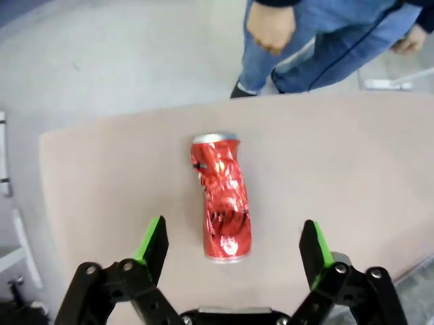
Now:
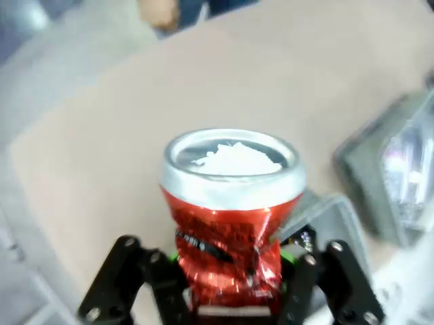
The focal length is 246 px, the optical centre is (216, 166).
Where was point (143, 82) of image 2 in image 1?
[253, 146]
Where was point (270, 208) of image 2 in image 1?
moved
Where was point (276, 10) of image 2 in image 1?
[410, 115]
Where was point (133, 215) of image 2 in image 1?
[179, 292]
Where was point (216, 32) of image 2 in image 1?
[353, 118]
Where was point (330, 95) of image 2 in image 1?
[412, 228]
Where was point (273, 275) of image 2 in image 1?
moved
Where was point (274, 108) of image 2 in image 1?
[366, 230]
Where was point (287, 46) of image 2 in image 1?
[404, 163]
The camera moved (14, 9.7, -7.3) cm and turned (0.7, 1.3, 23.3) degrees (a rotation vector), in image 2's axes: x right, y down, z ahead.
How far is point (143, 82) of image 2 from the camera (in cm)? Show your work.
Same point in image 1: (253, 146)
Lens distortion: too large to triangulate
Depth ≈ 36.0 cm
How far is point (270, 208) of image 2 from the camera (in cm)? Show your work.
Same point in image 1: it moved, so can't triangulate
Depth ≈ 9.6 cm
